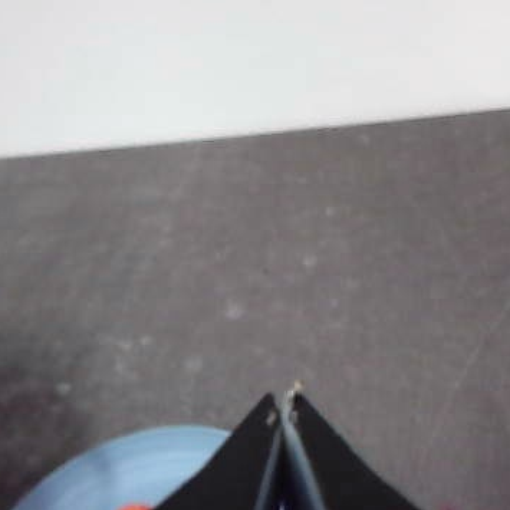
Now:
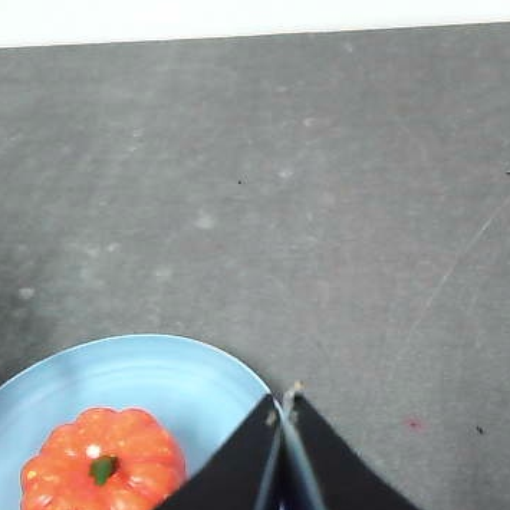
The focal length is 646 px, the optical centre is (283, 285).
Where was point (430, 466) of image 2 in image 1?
out of view
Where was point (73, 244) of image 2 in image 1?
[108, 339]
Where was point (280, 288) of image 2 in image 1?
[309, 375]
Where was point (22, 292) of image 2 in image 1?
[59, 388]
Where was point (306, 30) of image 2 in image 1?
[324, 124]
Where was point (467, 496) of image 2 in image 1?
out of view
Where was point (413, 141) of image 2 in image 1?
[431, 225]
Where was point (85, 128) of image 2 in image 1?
[118, 226]
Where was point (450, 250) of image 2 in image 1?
[475, 332]
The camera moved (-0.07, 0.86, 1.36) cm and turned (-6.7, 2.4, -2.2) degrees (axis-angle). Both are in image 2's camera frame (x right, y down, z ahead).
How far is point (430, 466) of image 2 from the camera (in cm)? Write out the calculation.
Same point in image 1: out of view, so can't triangulate
Depth: about 35.5 cm
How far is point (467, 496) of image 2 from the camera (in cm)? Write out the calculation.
Same point in image 1: out of view, so can't triangulate
Depth: about 34.1 cm
